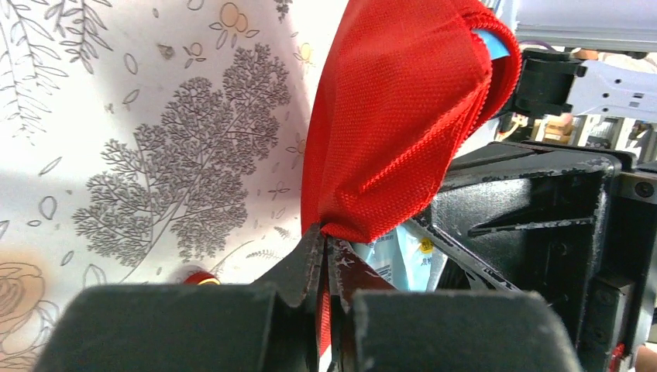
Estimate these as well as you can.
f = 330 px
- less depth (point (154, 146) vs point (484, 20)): Point (484, 20)
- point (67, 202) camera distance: 12.1 cm
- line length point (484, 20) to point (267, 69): 11.8 cm
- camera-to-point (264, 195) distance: 21.2 cm
